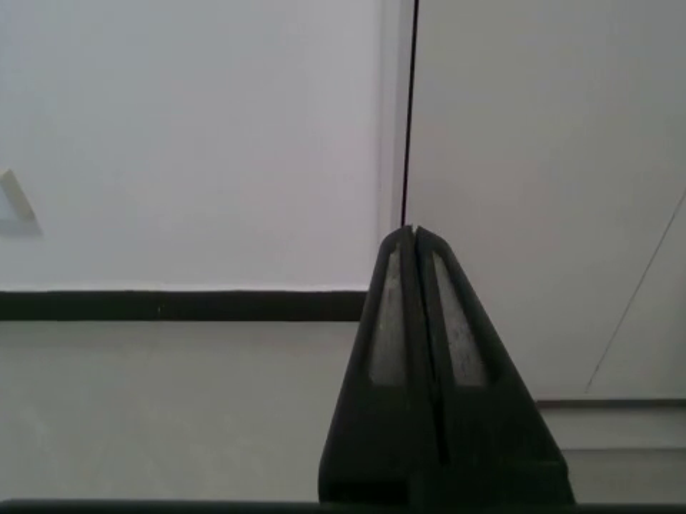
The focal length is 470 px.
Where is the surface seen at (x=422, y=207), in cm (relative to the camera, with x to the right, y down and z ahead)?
(6.1, -3.8, 36.0)

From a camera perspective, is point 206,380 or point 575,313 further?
point 206,380

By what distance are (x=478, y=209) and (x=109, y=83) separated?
45.7 cm

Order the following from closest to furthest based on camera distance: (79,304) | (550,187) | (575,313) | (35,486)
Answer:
(550,187) → (575,313) → (35,486) → (79,304)

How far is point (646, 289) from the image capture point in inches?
16.12

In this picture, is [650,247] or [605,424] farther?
[605,424]

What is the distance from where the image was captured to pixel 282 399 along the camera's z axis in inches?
26.20

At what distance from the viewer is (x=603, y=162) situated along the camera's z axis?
33.3 centimetres

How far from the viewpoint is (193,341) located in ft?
2.421

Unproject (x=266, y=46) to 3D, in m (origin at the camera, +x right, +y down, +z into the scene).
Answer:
(-0.086, -0.236, 0.527)

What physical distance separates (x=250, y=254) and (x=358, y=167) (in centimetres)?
21.2

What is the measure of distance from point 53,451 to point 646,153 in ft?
2.453

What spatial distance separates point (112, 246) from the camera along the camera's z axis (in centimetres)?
69.1

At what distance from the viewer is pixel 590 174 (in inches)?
13.38

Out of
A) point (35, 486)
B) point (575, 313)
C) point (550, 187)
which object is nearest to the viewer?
point (550, 187)

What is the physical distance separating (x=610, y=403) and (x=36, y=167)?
842mm

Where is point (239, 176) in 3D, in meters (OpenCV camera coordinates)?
(-0.137, -0.106, 0.620)

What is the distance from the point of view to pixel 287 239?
678 mm

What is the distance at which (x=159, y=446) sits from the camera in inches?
24.44

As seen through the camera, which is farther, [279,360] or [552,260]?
[279,360]

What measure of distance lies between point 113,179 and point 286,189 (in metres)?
0.226

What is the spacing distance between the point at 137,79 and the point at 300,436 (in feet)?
1.610

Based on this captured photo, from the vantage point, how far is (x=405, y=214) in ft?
1.197
